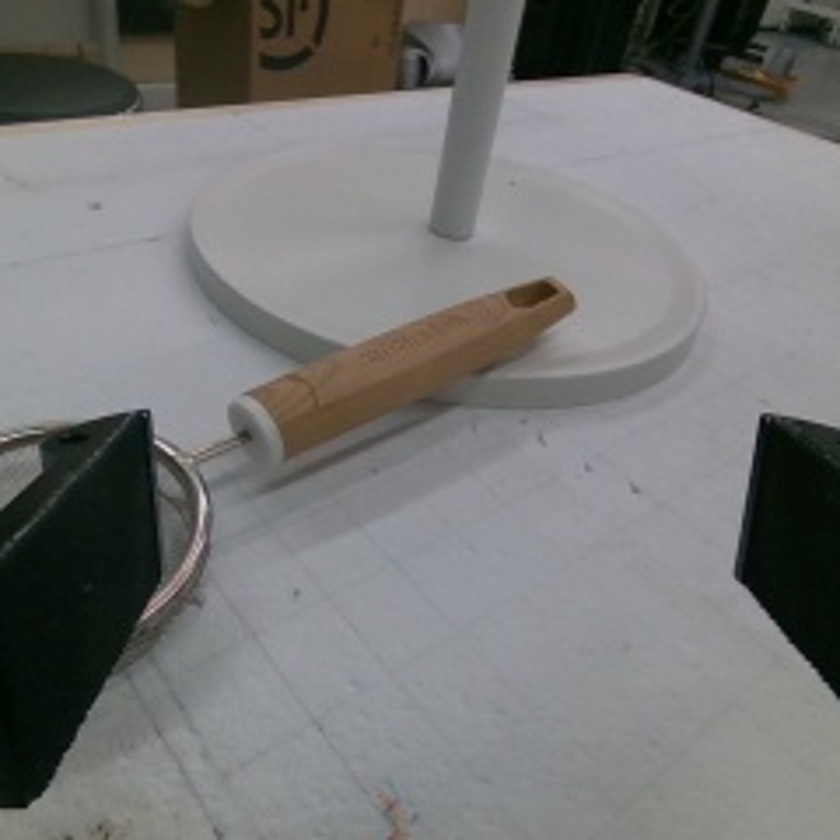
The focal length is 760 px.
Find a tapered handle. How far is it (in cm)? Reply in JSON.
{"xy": [407, 358], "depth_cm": 20.9}
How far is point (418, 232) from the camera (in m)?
0.311
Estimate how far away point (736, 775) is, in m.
0.153
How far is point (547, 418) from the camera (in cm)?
24.1
